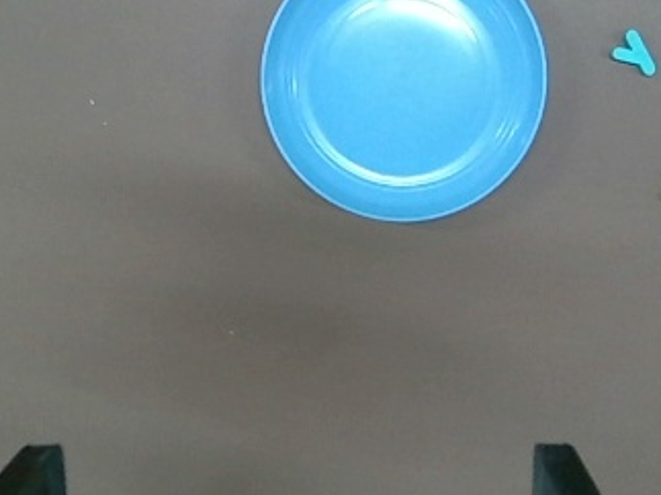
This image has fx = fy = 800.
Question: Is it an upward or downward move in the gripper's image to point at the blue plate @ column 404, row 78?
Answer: up

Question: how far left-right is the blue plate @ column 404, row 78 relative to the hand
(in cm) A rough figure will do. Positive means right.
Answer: +5

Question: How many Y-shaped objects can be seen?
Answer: Just one.

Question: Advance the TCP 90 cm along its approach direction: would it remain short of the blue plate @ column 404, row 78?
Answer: no

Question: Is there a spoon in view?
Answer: No, there isn't.

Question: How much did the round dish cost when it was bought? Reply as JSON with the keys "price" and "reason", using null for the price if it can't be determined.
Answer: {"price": null, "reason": "The photo doesn't show what it cost."}

